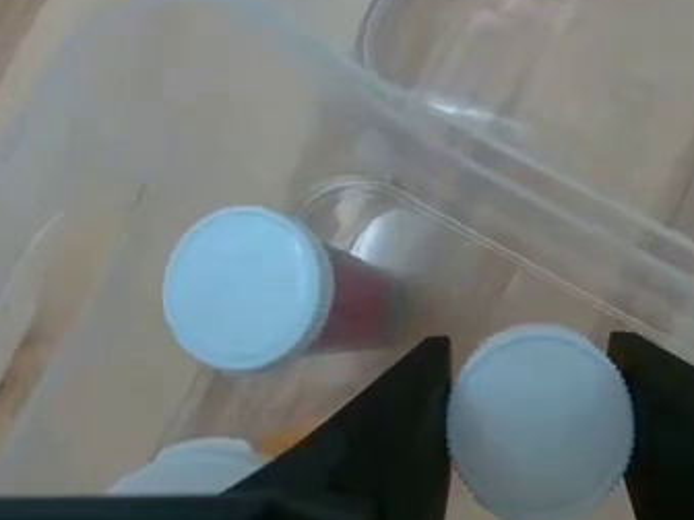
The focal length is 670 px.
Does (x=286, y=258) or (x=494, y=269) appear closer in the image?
(x=286, y=258)

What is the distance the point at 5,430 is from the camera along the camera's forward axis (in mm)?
200

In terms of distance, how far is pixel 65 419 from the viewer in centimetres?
19.5

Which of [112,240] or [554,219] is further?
[112,240]

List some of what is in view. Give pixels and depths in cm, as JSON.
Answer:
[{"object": "white-capped bottle", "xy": [538, 428], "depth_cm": 8.9}]

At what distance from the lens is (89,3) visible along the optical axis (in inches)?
8.04

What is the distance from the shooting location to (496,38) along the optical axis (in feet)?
0.56

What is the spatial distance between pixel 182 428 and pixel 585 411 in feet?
0.41

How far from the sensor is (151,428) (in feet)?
0.61

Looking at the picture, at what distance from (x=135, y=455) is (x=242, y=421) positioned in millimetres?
31

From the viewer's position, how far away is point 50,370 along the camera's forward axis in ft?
0.65

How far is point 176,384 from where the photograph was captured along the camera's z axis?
0.613 ft

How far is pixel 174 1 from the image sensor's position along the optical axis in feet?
0.65

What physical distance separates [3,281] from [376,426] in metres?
0.16

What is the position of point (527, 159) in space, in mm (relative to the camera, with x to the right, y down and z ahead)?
(46, -25, 164)

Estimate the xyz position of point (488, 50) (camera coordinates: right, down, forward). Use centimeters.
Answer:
(3.7, -5.5, 16.9)

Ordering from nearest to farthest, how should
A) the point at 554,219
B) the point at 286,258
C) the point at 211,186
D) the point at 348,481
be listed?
1. the point at 348,481
2. the point at 286,258
3. the point at 554,219
4. the point at 211,186

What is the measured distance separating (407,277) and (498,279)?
23 millimetres
